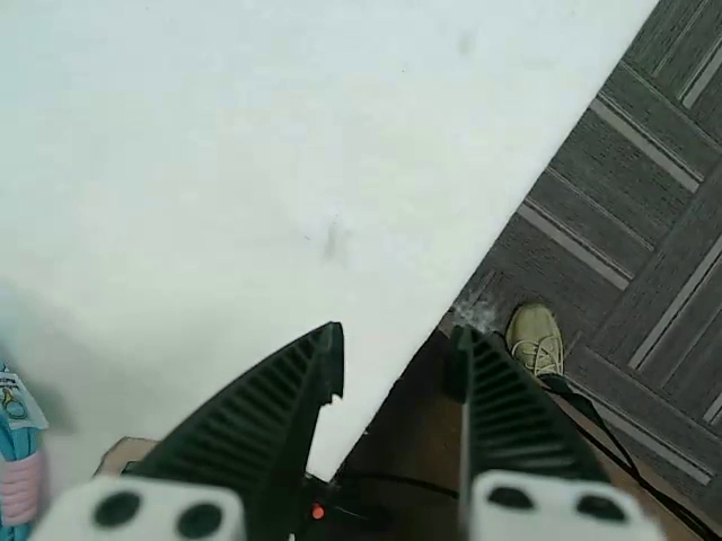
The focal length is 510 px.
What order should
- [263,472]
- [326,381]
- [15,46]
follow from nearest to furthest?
[263,472], [326,381], [15,46]

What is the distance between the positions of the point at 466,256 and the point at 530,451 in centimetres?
16.4

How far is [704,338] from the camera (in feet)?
3.74

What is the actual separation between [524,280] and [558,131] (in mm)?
854

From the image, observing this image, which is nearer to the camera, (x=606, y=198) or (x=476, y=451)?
(x=476, y=451)

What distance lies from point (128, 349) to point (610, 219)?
1.03 metres

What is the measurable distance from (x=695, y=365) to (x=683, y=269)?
0.23 metres

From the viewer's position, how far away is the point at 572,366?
1.11m

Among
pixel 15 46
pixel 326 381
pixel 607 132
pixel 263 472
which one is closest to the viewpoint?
pixel 263 472

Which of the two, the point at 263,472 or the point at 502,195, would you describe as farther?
the point at 502,195

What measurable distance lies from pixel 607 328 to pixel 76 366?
1089 millimetres

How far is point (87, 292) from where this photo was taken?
0.740 feet

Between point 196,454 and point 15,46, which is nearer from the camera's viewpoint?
point 196,454

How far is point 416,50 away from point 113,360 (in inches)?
7.66

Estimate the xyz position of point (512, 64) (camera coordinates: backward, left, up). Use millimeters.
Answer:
(-232, -64, 94)

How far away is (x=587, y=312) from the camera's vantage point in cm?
109.1

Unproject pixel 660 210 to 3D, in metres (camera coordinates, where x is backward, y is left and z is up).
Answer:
(-1.066, -0.603, 0.127)

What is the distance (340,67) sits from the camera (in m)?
0.22

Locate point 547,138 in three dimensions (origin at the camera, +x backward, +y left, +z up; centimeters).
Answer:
(-24.0, -8.3, 6.3)

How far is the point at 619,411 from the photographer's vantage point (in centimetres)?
114.8

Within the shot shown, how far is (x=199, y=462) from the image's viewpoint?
8.4cm

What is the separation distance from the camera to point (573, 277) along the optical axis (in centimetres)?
107.2

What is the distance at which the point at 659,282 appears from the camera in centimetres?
109.8
